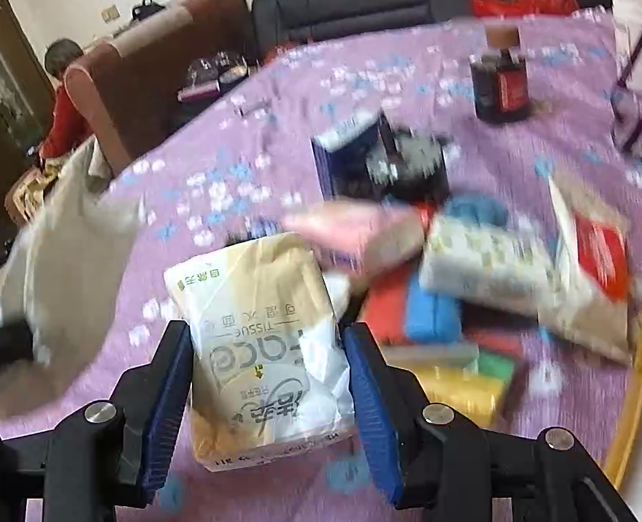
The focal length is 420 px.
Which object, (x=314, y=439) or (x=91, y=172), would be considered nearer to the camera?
(x=314, y=439)

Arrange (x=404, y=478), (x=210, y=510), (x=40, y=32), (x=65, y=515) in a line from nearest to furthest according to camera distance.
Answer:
1. (x=65, y=515)
2. (x=404, y=478)
3. (x=210, y=510)
4. (x=40, y=32)

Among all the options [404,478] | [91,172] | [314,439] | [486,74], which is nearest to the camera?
[404,478]

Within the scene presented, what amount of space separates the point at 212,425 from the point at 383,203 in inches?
8.25

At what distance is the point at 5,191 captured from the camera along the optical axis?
2.611 m

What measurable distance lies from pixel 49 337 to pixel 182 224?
28.8 cm

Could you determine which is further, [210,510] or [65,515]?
[210,510]

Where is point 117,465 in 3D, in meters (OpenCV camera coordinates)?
(-0.038, 0.041, 0.068)

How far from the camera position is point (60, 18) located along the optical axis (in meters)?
2.327

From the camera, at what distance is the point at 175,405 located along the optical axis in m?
0.094

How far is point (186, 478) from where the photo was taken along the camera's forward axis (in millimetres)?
208

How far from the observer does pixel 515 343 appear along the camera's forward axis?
0.214 meters

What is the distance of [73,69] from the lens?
3.960 feet

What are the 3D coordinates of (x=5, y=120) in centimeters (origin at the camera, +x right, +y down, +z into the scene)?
(-245.4, -106.4, 250.2)

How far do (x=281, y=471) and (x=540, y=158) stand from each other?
1.003 ft

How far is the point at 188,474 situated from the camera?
21.0 cm

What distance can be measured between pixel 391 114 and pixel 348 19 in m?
1.261

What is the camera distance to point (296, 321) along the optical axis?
12.2 cm

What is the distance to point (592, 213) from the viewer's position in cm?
22.7

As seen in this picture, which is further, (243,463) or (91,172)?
(91,172)

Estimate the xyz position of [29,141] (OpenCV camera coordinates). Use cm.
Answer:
(-234.3, -93.8, 273.9)

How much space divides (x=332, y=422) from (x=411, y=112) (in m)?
0.413

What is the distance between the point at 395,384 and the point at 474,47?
599 mm
